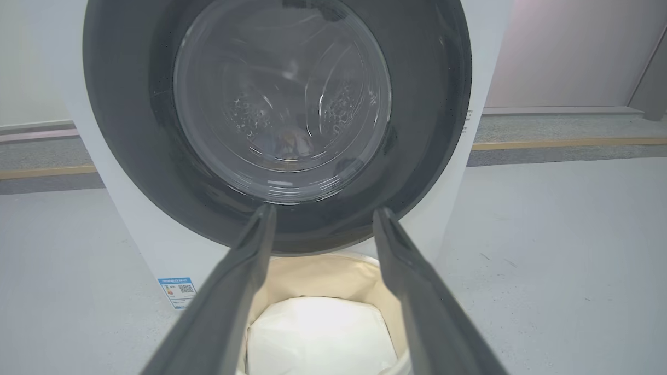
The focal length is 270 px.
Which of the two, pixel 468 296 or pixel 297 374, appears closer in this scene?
pixel 297 374

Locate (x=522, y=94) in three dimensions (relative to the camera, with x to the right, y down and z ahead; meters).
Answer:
(1.048, -0.516, 1.434)

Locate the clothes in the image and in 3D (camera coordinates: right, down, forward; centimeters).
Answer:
(288, 146), at (-6.9, -6.5, 42.2)

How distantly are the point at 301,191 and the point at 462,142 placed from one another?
0.888 feet

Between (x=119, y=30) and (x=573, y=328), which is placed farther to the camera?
(x=573, y=328)

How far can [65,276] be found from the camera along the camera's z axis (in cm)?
70.7

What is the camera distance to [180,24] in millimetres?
296

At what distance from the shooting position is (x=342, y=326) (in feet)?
1.641

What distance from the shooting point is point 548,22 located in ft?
4.037

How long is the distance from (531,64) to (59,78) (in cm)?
178.7

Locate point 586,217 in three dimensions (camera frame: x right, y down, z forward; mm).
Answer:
(872, 103, 885)

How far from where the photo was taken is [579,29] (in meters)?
1.264

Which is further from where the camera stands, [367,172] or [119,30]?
[367,172]

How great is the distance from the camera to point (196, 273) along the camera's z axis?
515 mm

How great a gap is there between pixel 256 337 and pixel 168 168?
0.321 m

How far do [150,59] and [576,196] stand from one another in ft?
4.401

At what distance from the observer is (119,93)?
11.85 inches

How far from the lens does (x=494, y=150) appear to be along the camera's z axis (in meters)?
1.239
